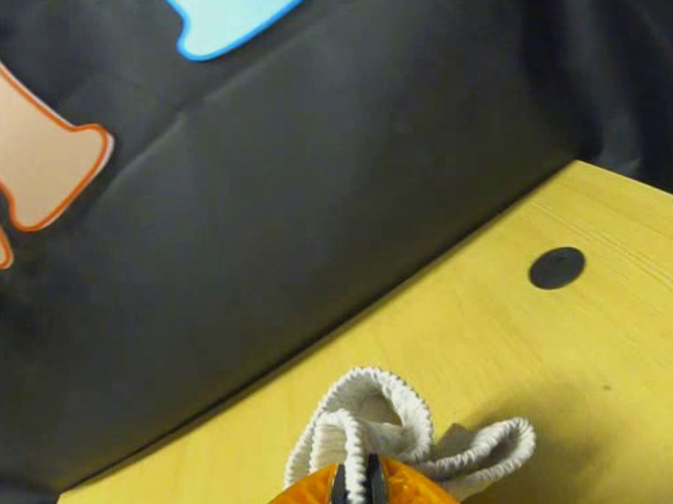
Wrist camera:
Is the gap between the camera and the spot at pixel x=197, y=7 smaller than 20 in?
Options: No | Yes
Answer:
Yes
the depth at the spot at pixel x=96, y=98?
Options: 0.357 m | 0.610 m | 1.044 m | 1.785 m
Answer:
0.357 m
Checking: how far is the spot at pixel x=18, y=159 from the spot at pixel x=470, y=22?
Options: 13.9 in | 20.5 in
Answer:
20.5 in
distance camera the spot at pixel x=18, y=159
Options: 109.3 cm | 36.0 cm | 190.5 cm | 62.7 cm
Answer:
36.0 cm
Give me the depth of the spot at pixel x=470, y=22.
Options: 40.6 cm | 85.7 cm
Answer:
40.6 cm
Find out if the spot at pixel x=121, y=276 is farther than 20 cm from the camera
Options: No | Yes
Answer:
Yes
